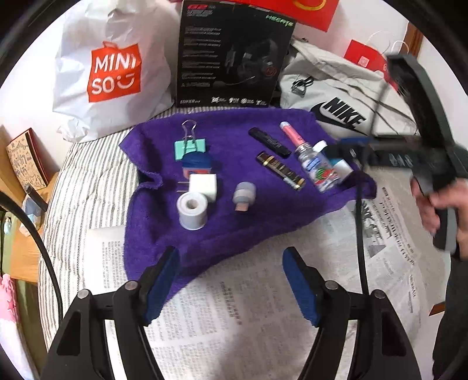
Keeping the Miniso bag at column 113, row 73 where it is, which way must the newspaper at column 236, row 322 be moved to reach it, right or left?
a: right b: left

b: left

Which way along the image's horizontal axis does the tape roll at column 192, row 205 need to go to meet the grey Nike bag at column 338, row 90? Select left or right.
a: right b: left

a: right

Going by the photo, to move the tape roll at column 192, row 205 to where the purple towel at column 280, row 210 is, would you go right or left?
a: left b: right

b: right

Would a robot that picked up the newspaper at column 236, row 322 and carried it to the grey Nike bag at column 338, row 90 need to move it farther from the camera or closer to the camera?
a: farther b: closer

a: farther

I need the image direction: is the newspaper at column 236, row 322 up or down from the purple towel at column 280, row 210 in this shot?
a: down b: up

a: down

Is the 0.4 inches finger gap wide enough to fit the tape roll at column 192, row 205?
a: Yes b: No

b: No

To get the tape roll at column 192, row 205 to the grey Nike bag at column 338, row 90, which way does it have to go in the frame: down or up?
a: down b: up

b: up

